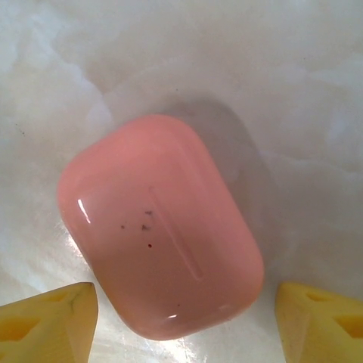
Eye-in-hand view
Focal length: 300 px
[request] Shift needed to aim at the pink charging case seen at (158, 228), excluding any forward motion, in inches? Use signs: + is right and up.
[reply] (-0.3, +1.3)
